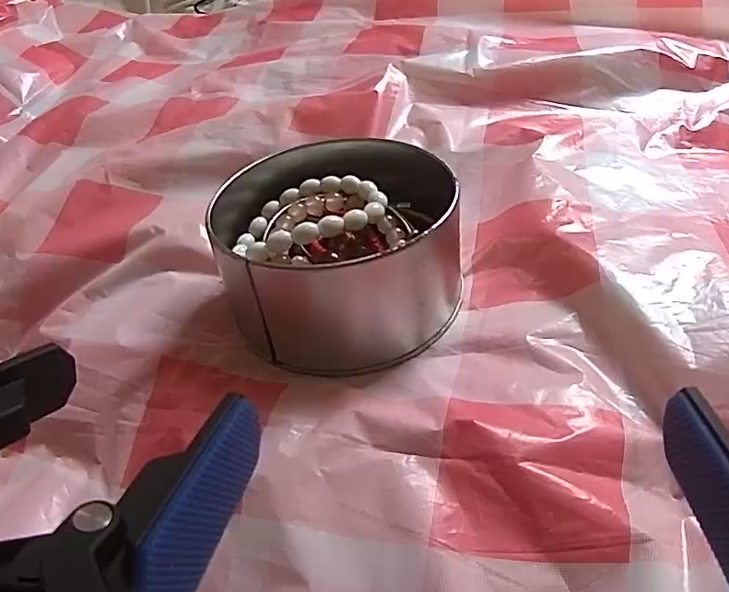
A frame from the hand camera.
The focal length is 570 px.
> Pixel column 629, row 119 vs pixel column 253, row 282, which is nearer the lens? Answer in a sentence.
Pixel column 253, row 282 is nearer the lens.
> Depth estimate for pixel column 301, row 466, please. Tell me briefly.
0.171 m or so.
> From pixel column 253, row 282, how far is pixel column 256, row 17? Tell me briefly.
0.414 m or so.
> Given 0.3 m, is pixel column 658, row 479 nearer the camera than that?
yes
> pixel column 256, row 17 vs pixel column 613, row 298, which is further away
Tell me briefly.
Pixel column 256, row 17, I'd say.
